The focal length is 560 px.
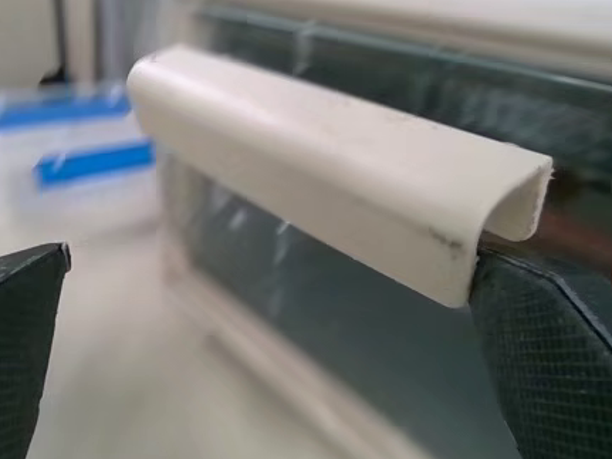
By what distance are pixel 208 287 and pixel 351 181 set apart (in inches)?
8.01

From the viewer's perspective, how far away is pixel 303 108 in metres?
0.126

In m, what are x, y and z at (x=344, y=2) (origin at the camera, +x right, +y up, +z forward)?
(0.012, 0.070, 0.174)

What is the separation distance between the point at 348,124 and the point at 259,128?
2.0cm

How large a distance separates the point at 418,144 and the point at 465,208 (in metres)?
0.020

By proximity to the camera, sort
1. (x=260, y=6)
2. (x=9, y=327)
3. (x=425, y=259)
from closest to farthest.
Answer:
(x=9, y=327)
(x=425, y=259)
(x=260, y=6)

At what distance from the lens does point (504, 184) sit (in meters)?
0.097

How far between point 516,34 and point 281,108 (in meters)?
0.063

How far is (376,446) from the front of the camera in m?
0.229

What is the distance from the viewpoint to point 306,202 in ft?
0.383

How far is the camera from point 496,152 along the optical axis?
4.09 inches

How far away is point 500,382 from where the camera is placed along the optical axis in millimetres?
88

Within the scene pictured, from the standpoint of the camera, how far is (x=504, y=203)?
0.098m

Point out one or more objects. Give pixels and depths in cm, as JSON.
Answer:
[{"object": "handle", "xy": [332, 174], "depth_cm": 10.7}]

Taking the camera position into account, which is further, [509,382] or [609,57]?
[609,57]

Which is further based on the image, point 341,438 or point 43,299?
point 341,438

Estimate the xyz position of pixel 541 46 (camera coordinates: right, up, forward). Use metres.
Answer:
(0.057, 0.044, 0.142)

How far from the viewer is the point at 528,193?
102mm
